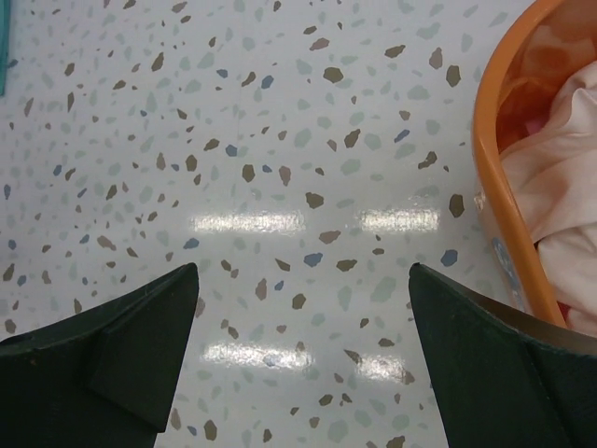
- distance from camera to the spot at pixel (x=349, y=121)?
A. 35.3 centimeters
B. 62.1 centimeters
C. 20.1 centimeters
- A
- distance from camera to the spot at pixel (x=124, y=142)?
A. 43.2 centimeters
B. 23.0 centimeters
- A
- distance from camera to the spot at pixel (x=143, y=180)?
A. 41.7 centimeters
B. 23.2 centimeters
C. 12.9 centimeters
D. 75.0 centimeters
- A
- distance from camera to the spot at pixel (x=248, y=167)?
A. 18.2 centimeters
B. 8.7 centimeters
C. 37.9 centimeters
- C
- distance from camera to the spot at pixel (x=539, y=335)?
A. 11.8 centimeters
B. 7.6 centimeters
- B
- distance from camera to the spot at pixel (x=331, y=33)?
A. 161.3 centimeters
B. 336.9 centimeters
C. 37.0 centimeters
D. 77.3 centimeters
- C
